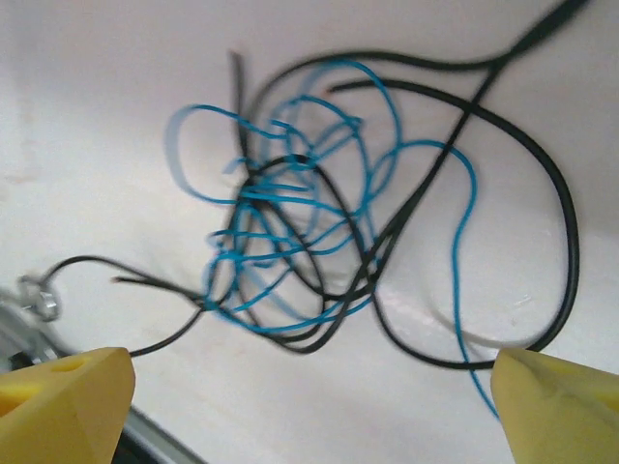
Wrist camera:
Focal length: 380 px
the surface at <170, 79> depth estimate - 19 cm
camera-to-surface at <229, 329> distance - 22 cm
depth to the surface at <454, 145> - 14 cm
range to the surface at <301, 249> - 18 cm
camera range to the surface at <224, 65> - 17 cm
depth of the surface at <304, 353> - 19 cm
spatial distance the surface at <224, 65> to the surface at <229, 329> - 14 cm
the surface at <189, 75> depth (from camera) - 19 cm
